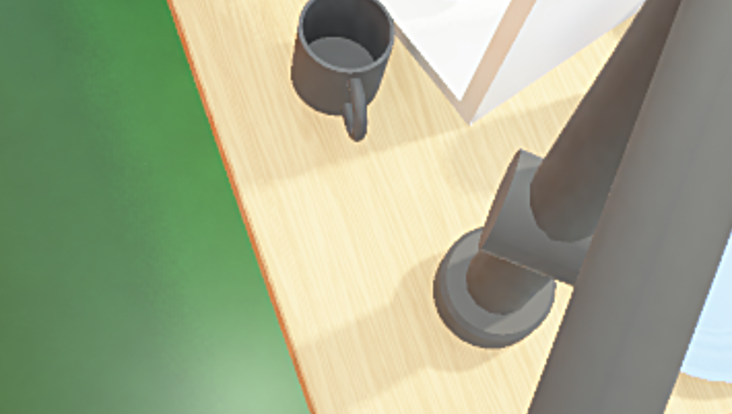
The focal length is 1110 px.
**Depth reading at the mug seen at (343, 42)? Give it in centimeters.**
Roughly 87.5 cm

**Depth reading at point (631, 108)? Give it in centimeters.**
Roughly 51.4 cm

**Depth reading at point (269, 365)? Give it in centimeters.**
Roughly 167.4 cm

**Depth reading at point (664, 200)? Give it in centimeters.**
Roughly 39.8 cm

**Depth reading at point (469, 281)? Give it in centimeters.**
Roughly 78.3 cm

**Depth reading at point (469, 112)? Give it in centimeters.**
Roughly 85.4 cm

**I'd like the distance from the camera to point (337, 307). Give it in centimeters.**
Roughly 81.0 cm

**Report the depth value at point (609, 147). Give it in centimeters.**
Roughly 54.5 cm

